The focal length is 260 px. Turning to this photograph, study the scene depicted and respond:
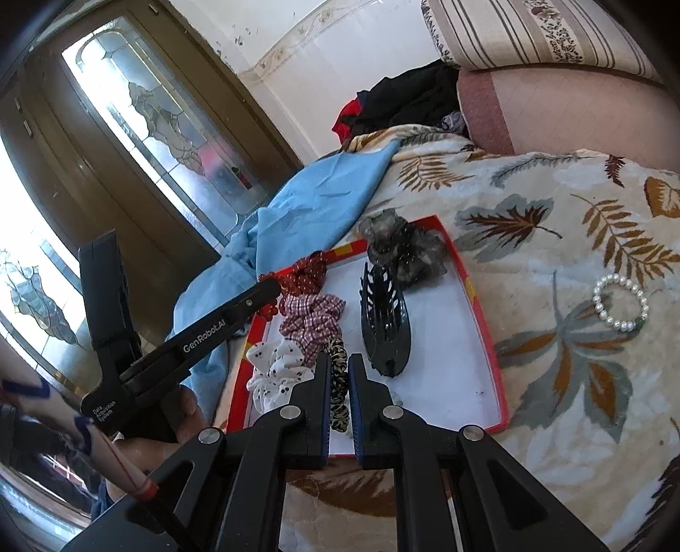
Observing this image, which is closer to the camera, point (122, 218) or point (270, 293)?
point (270, 293)

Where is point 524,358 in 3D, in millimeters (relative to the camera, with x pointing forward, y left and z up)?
(170, -156, -54)

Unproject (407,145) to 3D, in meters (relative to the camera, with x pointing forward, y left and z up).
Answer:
(0.519, -0.167, 0.344)

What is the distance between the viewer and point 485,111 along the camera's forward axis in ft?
1.223

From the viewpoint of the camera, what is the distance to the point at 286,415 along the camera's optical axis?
6.9cm

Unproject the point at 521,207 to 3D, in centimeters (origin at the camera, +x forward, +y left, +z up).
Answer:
(27.0, -24.7, 11.5)

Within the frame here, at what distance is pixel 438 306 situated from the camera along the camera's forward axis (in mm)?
245

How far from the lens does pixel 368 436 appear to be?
0.216ft

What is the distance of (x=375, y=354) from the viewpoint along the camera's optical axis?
0.211 m

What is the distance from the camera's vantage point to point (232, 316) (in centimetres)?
15.2

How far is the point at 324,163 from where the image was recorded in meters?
0.651

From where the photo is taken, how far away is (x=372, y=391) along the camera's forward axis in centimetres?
8.5

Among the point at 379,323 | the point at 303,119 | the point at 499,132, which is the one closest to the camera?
the point at 379,323

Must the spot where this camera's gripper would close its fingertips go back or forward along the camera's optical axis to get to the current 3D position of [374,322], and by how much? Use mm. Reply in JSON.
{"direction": "forward", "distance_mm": 102}

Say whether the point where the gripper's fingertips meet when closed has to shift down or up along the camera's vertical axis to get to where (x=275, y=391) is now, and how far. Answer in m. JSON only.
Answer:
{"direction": "down", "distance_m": 0.058}

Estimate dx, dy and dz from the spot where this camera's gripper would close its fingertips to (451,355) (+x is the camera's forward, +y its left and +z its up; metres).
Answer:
(0.077, -0.099, -0.017)

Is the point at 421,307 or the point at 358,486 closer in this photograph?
the point at 358,486

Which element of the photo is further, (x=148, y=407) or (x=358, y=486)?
(x=358, y=486)

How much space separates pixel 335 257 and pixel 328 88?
2.859 ft

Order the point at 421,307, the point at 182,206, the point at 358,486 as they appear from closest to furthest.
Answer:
the point at 358,486, the point at 421,307, the point at 182,206

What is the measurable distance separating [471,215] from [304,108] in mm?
1011

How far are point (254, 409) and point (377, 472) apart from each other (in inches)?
6.29

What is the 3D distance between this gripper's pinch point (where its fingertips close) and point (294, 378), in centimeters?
12.1

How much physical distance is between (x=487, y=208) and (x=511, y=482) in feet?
1.162

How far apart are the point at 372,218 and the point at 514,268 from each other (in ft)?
0.537

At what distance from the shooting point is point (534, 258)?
8.48 inches

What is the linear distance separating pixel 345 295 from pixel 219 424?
9.46 inches
